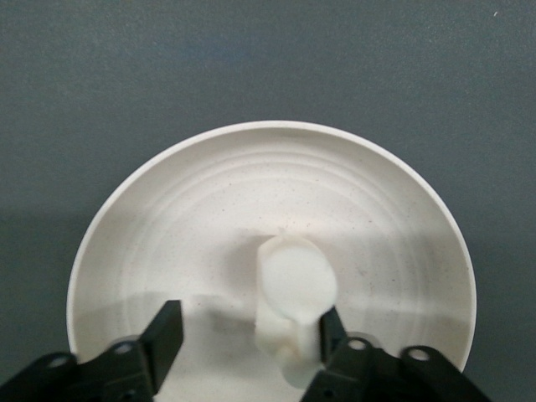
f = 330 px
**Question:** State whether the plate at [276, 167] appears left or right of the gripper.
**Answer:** Right.

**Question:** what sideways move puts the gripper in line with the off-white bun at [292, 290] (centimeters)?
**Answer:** Right: 2.0 centimeters.

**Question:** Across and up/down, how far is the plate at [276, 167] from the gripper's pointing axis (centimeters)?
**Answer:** Right: 1.3 centimeters / up: 8.0 centimeters.

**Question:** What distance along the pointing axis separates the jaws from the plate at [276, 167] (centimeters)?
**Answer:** About 0.7 centimeters.

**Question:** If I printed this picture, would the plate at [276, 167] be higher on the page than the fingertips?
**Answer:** Yes.

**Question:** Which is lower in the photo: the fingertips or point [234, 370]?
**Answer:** Point [234, 370].

